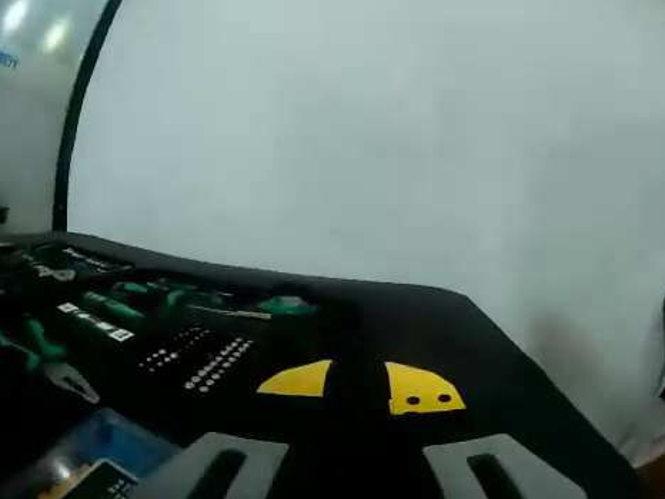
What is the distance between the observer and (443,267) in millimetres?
558

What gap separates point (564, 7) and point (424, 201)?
675 mm

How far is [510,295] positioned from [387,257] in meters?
0.27

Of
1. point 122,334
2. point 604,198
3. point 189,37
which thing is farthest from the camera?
point 189,37

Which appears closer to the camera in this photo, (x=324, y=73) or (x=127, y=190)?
(x=324, y=73)

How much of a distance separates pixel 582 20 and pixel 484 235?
668mm

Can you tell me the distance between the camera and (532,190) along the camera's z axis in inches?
19.75

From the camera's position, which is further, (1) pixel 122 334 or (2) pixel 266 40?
(2) pixel 266 40

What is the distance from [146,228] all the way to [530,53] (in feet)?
3.36

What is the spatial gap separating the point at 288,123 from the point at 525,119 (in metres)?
0.50

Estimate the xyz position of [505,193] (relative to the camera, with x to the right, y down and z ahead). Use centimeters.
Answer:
(34.0, -10.7, 51.5)

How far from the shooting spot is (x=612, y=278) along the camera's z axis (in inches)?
18.90

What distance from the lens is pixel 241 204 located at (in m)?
0.62

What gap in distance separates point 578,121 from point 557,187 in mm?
173

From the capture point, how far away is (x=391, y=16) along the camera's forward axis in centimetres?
50.2

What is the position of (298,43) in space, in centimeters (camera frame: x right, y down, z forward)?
(-8.6, -45.0, 54.9)

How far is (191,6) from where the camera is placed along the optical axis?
0.59 meters

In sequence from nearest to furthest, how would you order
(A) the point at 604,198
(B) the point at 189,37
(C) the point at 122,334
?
(C) the point at 122,334 < (A) the point at 604,198 < (B) the point at 189,37

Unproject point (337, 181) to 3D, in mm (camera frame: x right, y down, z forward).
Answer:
(9, -131, 574)

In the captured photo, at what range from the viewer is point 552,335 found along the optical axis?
52.9 cm

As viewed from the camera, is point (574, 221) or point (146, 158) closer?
point (574, 221)

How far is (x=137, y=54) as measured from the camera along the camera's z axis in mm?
638

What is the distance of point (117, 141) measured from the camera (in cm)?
67.8
